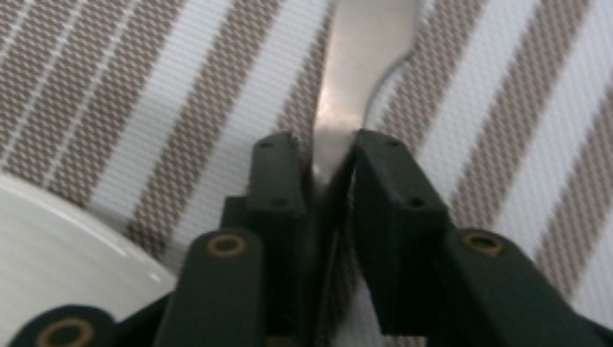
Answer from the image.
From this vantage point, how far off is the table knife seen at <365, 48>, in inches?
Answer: Maybe 4.4 in.
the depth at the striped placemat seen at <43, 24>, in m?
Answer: Maybe 0.112 m.
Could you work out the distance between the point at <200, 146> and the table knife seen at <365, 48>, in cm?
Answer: The distance is about 4.7 cm.
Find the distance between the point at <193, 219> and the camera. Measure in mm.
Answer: Maybe 112 mm.
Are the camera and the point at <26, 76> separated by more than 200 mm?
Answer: no
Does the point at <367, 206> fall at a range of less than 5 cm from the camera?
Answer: no
